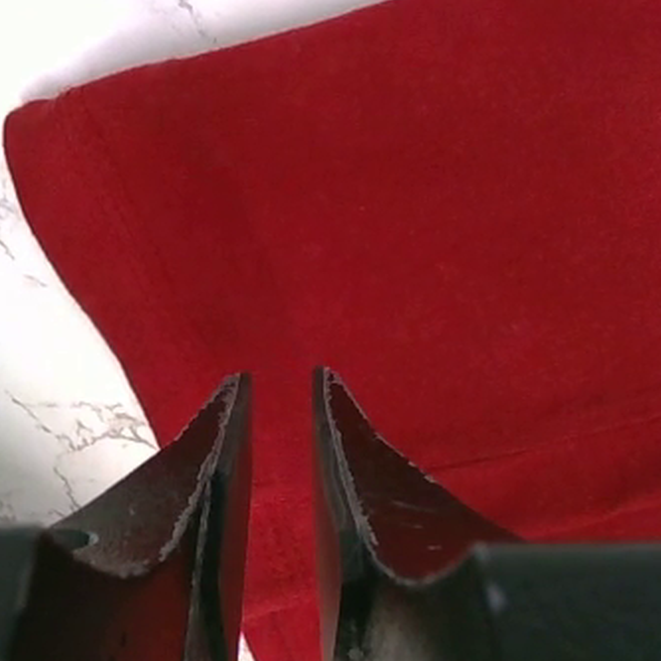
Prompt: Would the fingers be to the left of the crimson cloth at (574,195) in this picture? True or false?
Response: True.

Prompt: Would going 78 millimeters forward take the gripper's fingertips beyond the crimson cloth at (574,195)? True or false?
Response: True.

